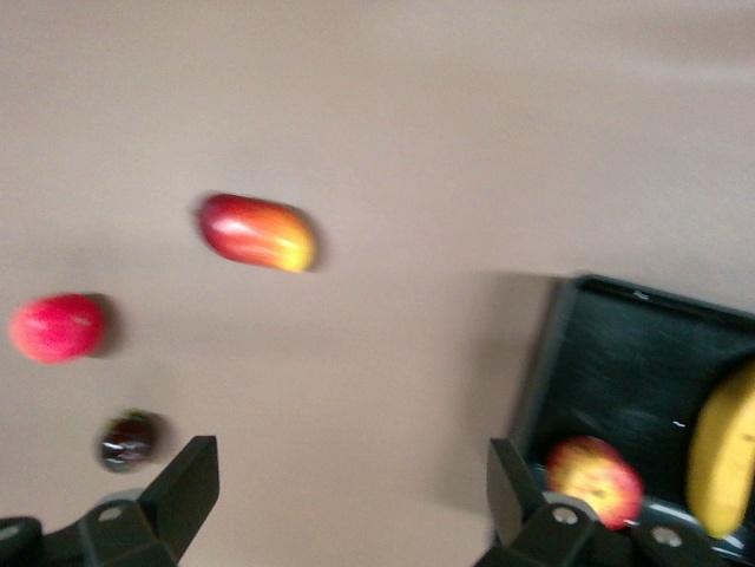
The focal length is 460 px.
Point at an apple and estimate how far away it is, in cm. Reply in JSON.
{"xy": [597, 477], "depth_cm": 38.7}
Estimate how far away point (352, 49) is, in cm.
44.5
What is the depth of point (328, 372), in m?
0.485
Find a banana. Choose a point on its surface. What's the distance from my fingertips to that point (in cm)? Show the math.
Where the fingertips would meet: pixel (352, 461), depth ≈ 16.4 cm
Banana: pixel (722, 455), depth ≈ 38.6 cm
Ahead = object depth − fingertip depth = 38.6 − 16.4 = 22.2 cm
Right of the fingertips ≈ 30.1 cm
Down from the fingertips ≈ 7.9 cm
Total distance = √(ahead² + right² + down²) = √(22.2² + 30.1² + 7.9²) = 38.2 cm
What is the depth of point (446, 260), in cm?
45.3
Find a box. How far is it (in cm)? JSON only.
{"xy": [615, 354], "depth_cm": 43.4}
